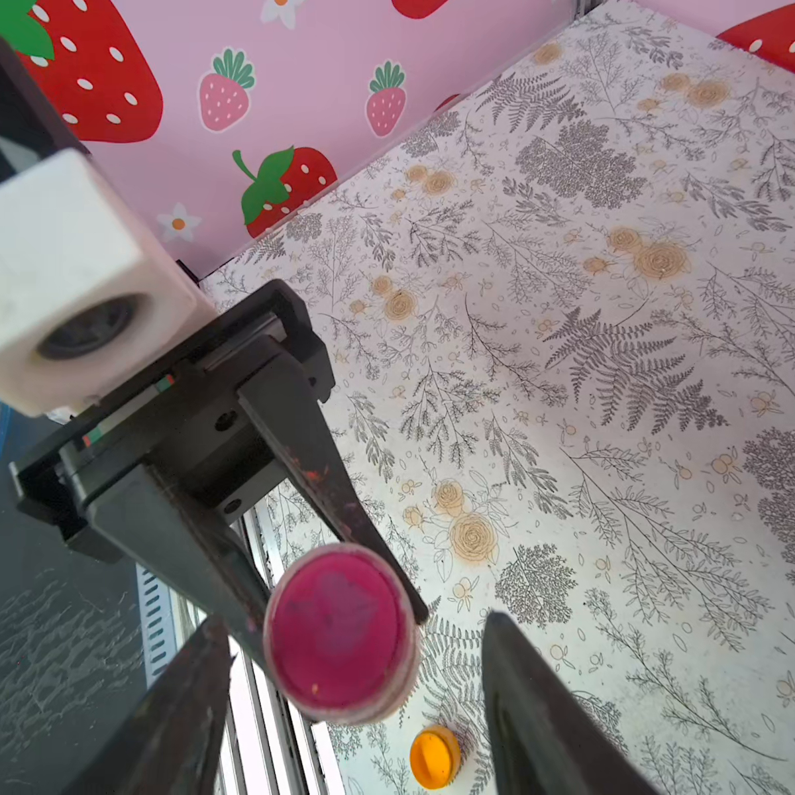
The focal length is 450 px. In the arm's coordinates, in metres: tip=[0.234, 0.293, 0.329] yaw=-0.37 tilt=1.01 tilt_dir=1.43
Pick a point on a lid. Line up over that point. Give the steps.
Lid: pixel (435, 758)
Where the gripper would land: (354, 644)
Error right in the picture: about -0.043 m (measured in the arm's xy plane; from this camera angle, the point appears right of the landing spot)
Error up in the picture: about -0.061 m
Picture right, in the arm's axes = (cos(yaw), sin(yaw)) = (cos(-0.37), sin(-0.37)) = (0.932, -0.362)
Picture up, in the arm's axes = (-sin(yaw), cos(yaw)) = (0.362, 0.932)
Move = error right * picture right + error up * picture up = -0.043 * (0.932, -0.362) + (-0.061) * (0.362, 0.932) = (-0.062, -0.041) m
Target = tip + move = (0.234, 0.293) + (-0.062, -0.041) = (0.172, 0.252) m
Distance to move = sqrt((-0.062)^2 + (-0.041)^2) = 0.074 m
Lined up already (within 0.02 m)? 0.074 >= 0.02, so no
